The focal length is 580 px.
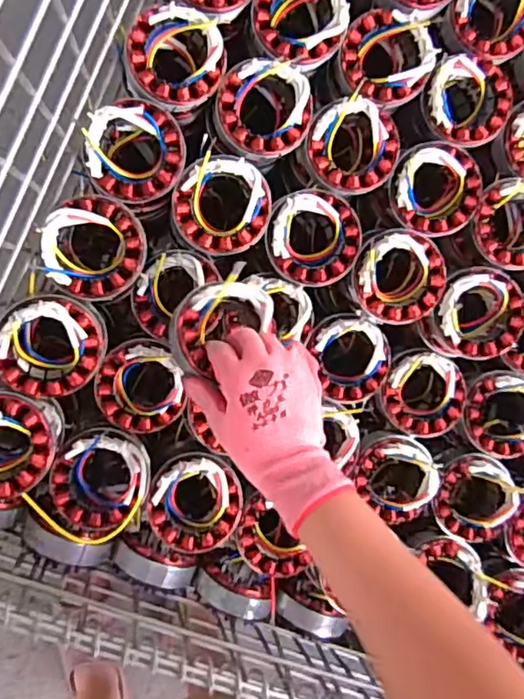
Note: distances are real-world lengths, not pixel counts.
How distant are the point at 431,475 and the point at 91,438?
33.0cm

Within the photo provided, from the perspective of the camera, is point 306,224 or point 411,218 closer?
point 411,218

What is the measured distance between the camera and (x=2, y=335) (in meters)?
0.455

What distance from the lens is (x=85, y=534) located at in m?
0.560

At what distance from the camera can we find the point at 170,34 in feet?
1.549

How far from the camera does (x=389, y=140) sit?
20.25 inches

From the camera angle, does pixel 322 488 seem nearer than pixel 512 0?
Yes

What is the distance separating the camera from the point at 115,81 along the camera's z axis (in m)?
0.503

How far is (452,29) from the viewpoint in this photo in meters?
0.534

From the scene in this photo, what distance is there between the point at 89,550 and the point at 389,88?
0.515 m

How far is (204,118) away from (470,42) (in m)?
0.267

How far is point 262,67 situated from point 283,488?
346 mm

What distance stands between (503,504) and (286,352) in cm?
32.2

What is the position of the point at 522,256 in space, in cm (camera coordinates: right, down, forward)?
(25.2, -9.6, 56.1)

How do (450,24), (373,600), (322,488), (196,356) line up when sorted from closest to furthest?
1. (373,600)
2. (322,488)
3. (196,356)
4. (450,24)

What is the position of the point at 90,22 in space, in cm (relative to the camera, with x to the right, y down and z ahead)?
(-12.3, -23.5, 38.0)

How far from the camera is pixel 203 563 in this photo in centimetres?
62.8

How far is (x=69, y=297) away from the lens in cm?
47.7

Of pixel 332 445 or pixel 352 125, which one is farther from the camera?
pixel 332 445

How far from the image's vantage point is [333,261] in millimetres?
520

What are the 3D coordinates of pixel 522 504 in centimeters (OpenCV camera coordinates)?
(27.1, 15.4, 63.7)

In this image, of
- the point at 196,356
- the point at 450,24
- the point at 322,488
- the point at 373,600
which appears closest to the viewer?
the point at 373,600

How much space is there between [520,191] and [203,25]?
33.1 cm
